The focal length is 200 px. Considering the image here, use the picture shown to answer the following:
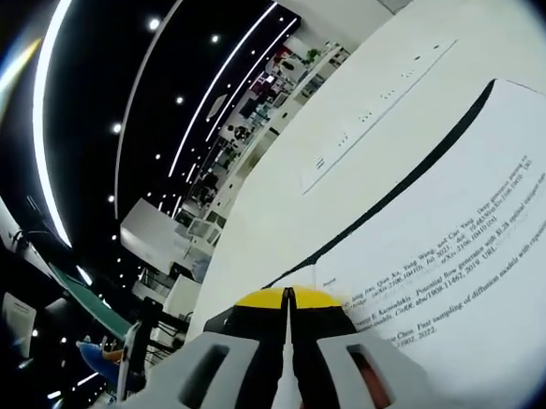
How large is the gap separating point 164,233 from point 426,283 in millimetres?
4709

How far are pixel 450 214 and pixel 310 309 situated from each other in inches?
3.38

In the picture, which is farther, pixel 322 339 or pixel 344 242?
pixel 344 242

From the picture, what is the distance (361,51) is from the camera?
1.664 ft

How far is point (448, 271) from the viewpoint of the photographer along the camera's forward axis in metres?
0.06

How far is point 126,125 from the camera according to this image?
228.0 cm

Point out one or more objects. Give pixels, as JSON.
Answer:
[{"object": "printed page", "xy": [464, 254]}]

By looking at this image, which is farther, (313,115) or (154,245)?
(154,245)

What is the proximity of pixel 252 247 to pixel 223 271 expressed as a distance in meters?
0.14

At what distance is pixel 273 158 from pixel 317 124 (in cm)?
26.1

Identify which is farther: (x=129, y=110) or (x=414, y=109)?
(x=129, y=110)

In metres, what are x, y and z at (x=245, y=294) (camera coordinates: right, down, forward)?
(-0.039, 0.126, 0.258)

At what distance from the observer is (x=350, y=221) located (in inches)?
6.21

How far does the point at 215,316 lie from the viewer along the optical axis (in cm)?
31.0

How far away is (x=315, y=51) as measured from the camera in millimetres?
3995

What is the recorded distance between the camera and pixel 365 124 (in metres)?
0.22

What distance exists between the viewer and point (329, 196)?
213mm

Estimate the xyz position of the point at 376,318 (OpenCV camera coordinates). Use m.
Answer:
(0.052, 0.060, 0.080)
